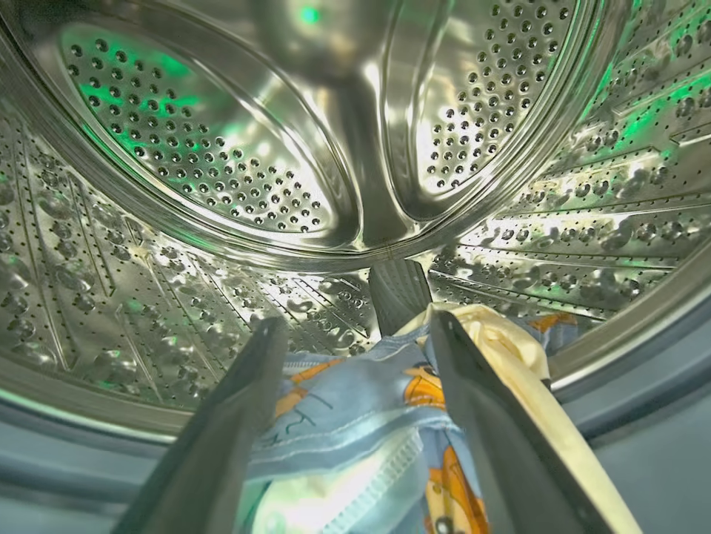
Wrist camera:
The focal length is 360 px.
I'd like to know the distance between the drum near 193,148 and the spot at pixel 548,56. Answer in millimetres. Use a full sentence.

A string stretched from the drum near 193,148 to the spot at pixel 548,56 would measure 353 millimeters.

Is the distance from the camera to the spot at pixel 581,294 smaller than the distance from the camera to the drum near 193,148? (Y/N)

Y.

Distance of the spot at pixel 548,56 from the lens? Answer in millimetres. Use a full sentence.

The camera sees the spot at pixel 548,56 at a depth of 328 millimeters.

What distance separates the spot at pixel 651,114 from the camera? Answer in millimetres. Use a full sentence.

The camera is separated from the spot at pixel 651,114 by 270 millimeters.

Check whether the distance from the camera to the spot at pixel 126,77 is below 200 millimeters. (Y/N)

N.

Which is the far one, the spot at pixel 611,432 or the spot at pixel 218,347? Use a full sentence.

Comparing the spot at pixel 218,347 and the spot at pixel 611,432, the more distant object is the spot at pixel 218,347.

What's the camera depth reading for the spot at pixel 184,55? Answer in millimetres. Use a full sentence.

From where the picture was taken, the spot at pixel 184,55 is about 313 millimeters away.

